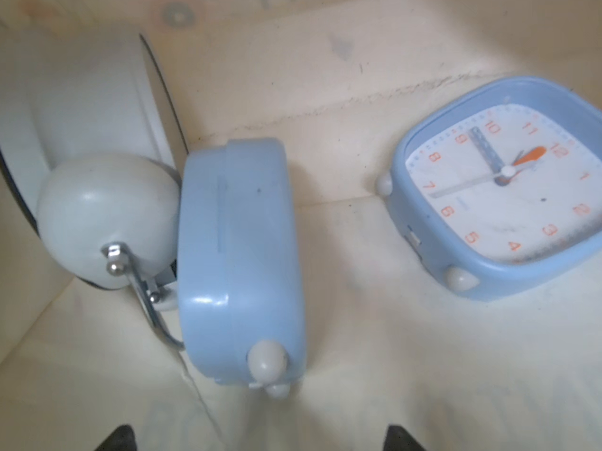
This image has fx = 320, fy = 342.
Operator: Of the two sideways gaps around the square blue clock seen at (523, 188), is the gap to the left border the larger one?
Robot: yes
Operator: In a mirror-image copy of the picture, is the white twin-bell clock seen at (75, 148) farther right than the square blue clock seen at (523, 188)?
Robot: yes
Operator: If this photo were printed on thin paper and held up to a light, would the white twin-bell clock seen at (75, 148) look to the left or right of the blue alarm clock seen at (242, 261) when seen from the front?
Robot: left
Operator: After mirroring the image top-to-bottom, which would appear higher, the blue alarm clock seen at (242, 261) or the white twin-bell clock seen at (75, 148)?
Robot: the blue alarm clock
